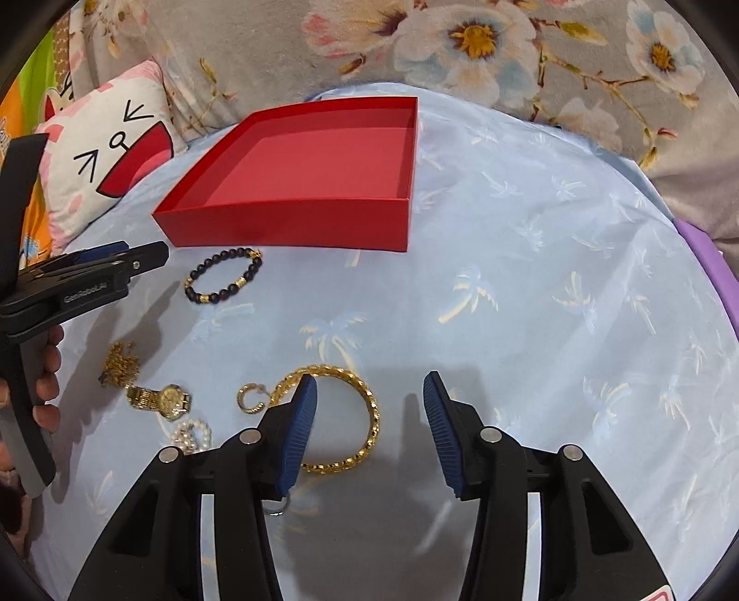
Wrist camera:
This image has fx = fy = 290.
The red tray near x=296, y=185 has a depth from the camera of 28 centimeters.
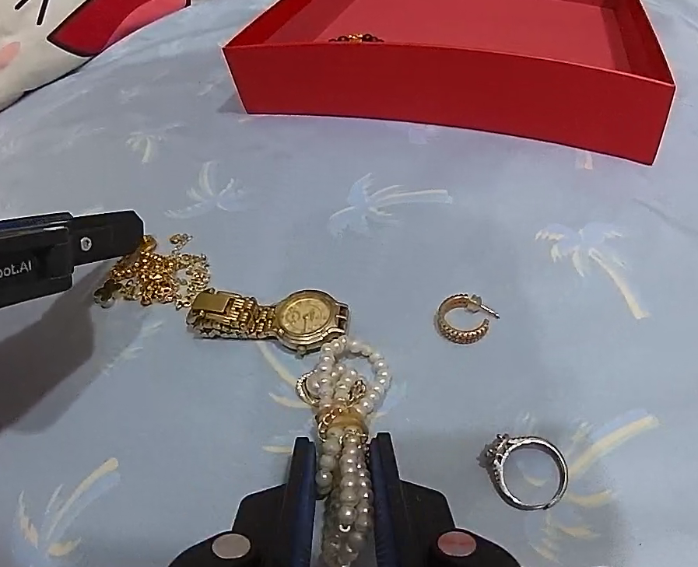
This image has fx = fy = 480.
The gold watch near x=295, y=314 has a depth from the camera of 16 centimeters.
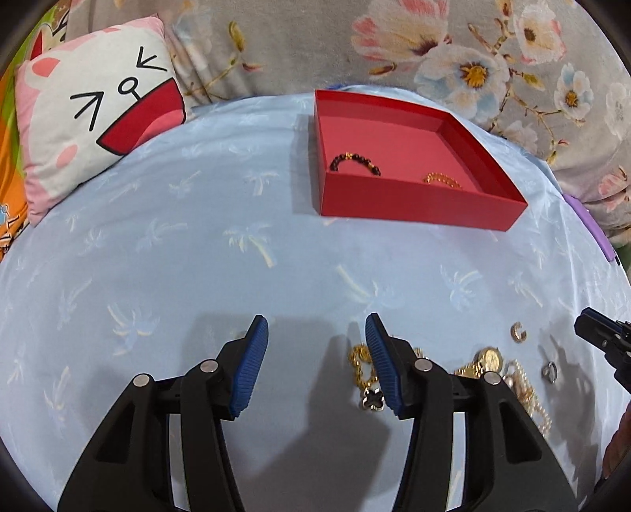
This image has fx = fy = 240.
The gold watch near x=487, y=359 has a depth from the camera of 12 centimeters.
